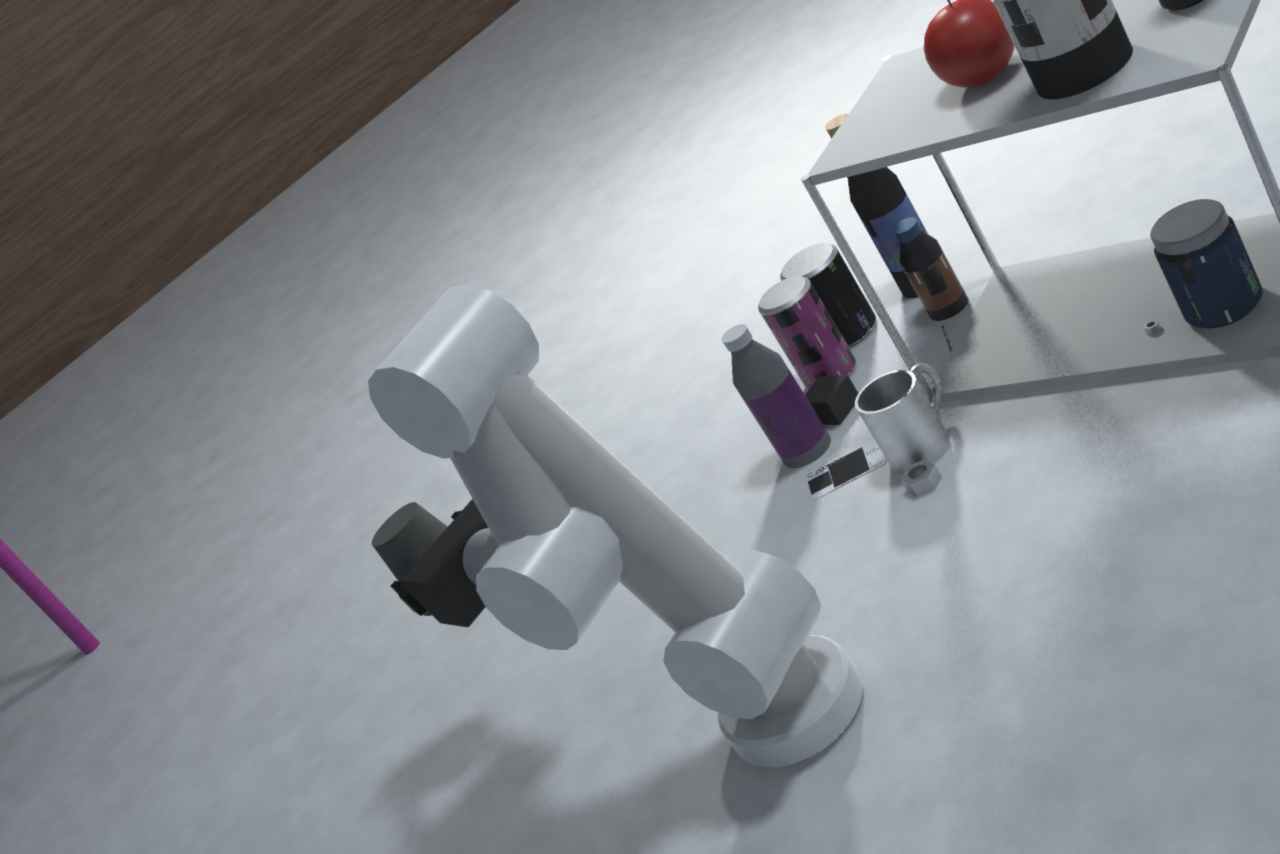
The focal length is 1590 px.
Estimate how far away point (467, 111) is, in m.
3.690
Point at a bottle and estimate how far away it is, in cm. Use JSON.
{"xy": [775, 399], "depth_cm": 166.8}
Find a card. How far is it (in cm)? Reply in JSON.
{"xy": [845, 469], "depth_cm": 166.0}
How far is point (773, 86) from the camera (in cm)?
270.5
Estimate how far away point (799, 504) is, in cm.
165.7
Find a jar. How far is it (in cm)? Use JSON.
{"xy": [1205, 264], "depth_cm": 144.8}
